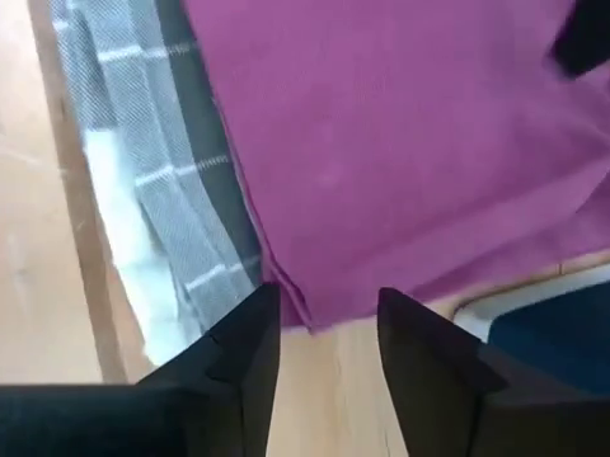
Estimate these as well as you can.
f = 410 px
farther one between the spot at pixel (182, 366) and the spot at pixel (162, 123) - The spot at pixel (162, 123)
nearer item, the spot at pixel (486, 272) vs the spot at pixel (75, 201) - The spot at pixel (75, 201)
Euclidean the spot at pixel (182, 366)–the spot at pixel (75, 201) - 3 inches
range to the spot at pixel (300, 356) - 6 inches
Euclidean distance the spot at pixel (383, 225) to the spot at pixel (162, 123) - 3 inches
estimated 3D distance, the spot at pixel (486, 272) to the spot at pixel (366, 381) - 3 inches
nearer of the spot at pixel (366, 381) and the spot at pixel (383, 225) - The spot at pixel (383, 225)
